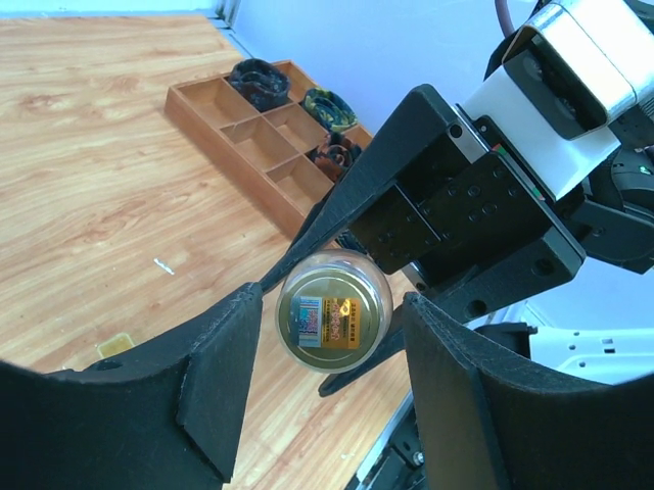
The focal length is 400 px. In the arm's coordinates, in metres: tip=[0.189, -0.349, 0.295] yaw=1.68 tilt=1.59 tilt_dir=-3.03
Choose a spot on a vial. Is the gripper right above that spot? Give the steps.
Vial: pixel (334, 303)
Spot straight below the gripper: (331, 298)
Error right in the image ≈ -0.001 m
Error up in the image ≈ -0.006 m
Image right, in the arm's axes = (cos(yaw), sin(yaw)) = (cos(1.68), sin(1.68)) = (-0.109, 0.994)
Image up, in the arm's axes = (-sin(yaw), cos(yaw)) = (-0.994, -0.109)
Move = error right * image right + error up * image up = -0.001 * (-0.109, 0.994) + (-0.006) * (-0.994, -0.109) = (0.006, 0.000) m
New position = tip + move = (0.189, -0.349) + (0.006, 0.000) = (0.195, -0.349) m
Length of the move = sqrt(0.006^2 + 0.000^2) = 0.006 m
Lined up (within 0.02 m)? 0.006 < 0.02, so yes
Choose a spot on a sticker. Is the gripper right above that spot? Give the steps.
Sticker: pixel (325, 322)
Spot straight below the gripper: (331, 298)
Error right in the image ≈ -0.001 m
Error up in the image ≈ -0.010 m
Image right, in the arm's axes = (cos(yaw), sin(yaw)) = (cos(1.68), sin(1.68)) = (-0.109, 0.994)
Image up, in the arm's axes = (-sin(yaw), cos(yaw)) = (-0.994, -0.109)
Move = error right * image right + error up * image up = -0.001 * (-0.109, 0.994) + (-0.010) * (-0.994, -0.109) = (0.010, 0.000) m
New position = tip + move = (0.189, -0.349) + (0.010, 0.000) = (0.199, -0.349) m
Length of the move = sqrt(0.010^2 + 0.000^2) = 0.010 m
Lined up (within 0.02 m)? 0.010 < 0.02, so yes
